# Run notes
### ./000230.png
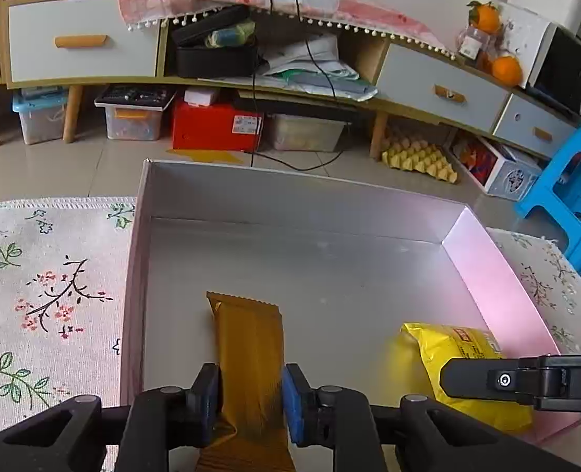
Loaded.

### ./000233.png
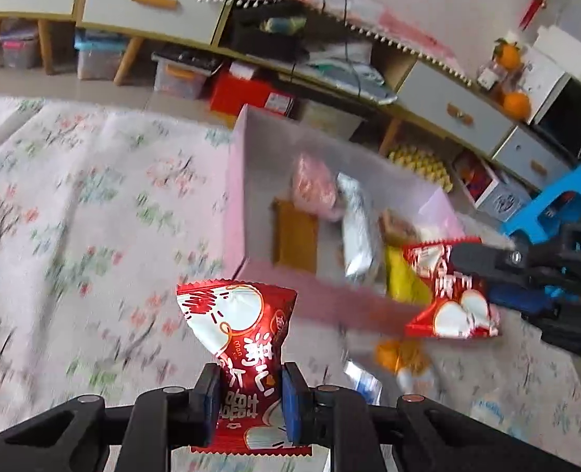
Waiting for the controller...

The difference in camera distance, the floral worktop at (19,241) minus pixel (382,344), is -0.057 m.
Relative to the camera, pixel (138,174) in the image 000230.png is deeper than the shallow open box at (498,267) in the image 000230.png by 0.494 m.
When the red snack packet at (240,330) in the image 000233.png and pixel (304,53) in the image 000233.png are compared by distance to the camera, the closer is the red snack packet at (240,330) in the image 000233.png.
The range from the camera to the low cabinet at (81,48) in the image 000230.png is 0.594 m.
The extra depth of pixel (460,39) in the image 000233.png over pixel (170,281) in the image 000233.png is 0.761 m.
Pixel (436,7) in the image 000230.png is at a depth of 0.864 m.
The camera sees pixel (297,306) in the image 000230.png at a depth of 0.185 m.
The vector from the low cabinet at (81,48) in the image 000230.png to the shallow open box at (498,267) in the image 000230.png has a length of 0.741 m.
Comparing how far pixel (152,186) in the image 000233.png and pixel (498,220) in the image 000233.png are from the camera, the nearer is pixel (152,186) in the image 000233.png.
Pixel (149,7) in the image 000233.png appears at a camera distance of 0.690 m.
